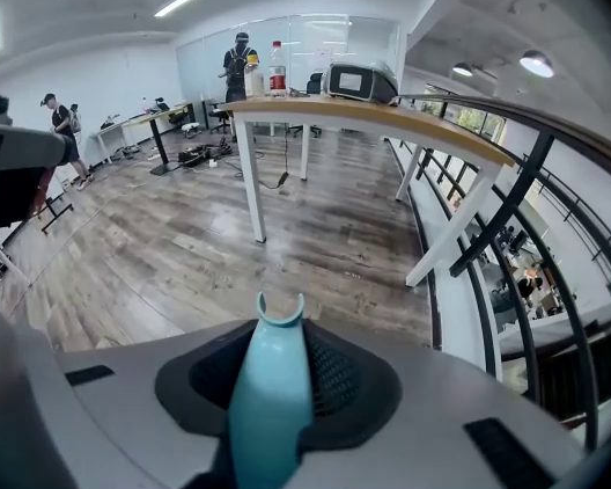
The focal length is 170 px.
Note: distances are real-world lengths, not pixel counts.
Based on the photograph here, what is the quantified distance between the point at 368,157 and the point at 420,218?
146.9 centimetres

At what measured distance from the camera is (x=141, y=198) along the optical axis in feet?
4.389

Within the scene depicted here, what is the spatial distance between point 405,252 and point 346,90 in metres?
1.023

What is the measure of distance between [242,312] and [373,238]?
3.054 ft

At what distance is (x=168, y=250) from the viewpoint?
95.5 cm

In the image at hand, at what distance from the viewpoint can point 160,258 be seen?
2.969 feet

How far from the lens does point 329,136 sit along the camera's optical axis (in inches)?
117.95

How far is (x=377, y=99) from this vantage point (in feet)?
2.267

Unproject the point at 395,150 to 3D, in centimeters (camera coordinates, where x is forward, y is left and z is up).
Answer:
(250.5, -149.2, 150.2)

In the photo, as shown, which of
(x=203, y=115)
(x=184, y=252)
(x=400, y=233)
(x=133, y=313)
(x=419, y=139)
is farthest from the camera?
(x=203, y=115)

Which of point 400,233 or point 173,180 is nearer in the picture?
point 400,233

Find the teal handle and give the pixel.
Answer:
(269, 403)

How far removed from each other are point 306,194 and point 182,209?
1090 millimetres

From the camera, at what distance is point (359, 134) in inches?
127.60

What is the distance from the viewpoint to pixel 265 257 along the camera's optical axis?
99.8 centimetres

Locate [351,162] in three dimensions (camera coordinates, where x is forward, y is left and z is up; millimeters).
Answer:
(2079, -597, 1025)

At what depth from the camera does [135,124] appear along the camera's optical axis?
3.528 feet

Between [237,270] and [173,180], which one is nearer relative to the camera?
[237,270]
